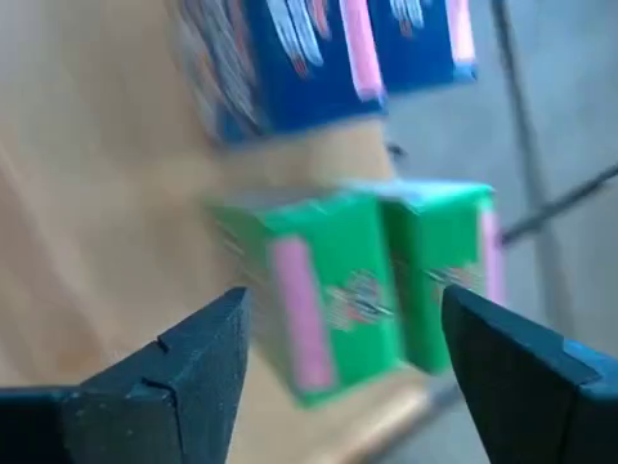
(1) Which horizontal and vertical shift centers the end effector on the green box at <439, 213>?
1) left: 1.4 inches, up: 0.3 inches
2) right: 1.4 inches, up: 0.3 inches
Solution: 2
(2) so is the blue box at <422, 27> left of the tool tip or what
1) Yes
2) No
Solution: 2
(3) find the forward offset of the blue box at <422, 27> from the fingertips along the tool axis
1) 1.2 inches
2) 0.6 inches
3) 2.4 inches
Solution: 3
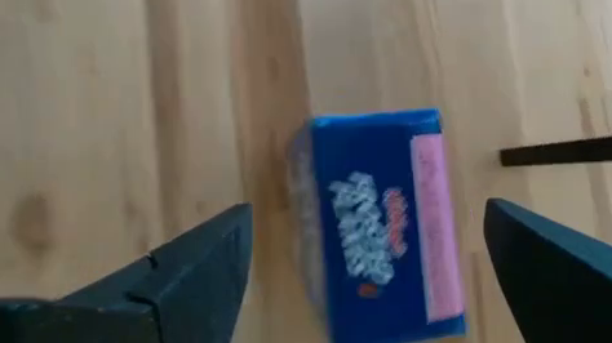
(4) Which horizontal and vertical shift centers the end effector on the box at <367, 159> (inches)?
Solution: left: 0.0 inches, up: 0.3 inches
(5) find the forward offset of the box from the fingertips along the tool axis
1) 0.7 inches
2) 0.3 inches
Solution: 1
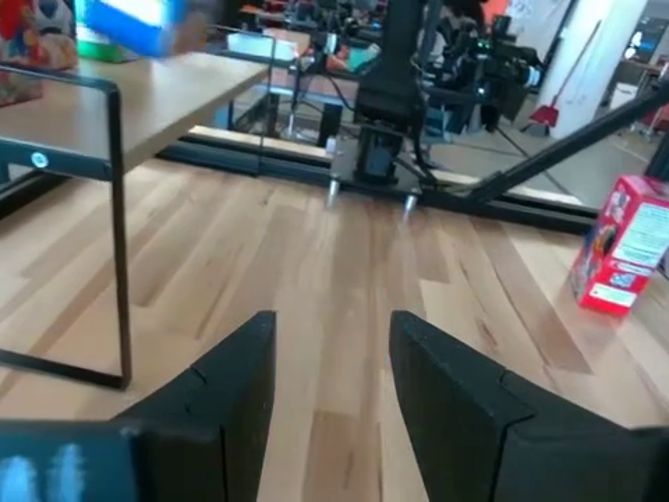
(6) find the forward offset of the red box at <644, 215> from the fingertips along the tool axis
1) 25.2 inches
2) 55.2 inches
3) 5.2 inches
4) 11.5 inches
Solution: 4
